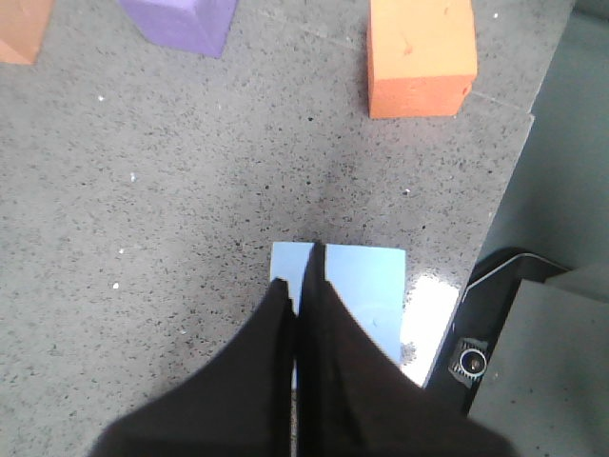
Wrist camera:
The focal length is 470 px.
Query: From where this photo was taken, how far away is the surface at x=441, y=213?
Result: Close to 315mm.
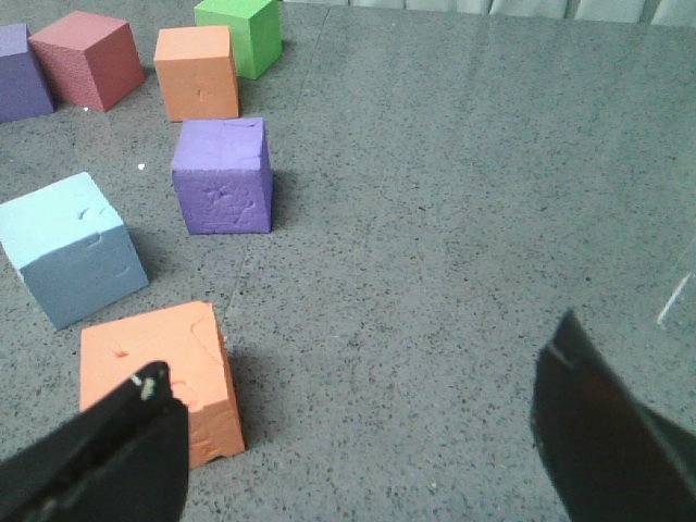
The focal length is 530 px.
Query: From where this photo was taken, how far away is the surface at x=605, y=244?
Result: Close to 389mm.
